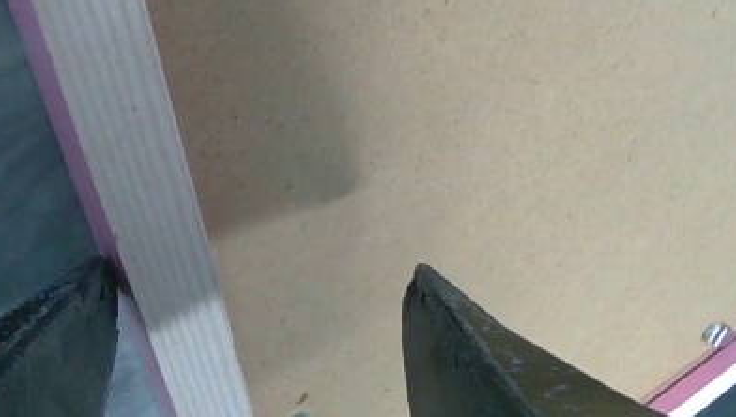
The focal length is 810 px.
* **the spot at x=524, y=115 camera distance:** 20.0 cm
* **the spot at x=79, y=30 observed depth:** 11.7 cm
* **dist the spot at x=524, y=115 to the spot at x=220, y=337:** 9.1 cm
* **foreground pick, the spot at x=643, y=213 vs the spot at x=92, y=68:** the spot at x=92, y=68
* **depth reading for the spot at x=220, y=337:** 16.5 cm
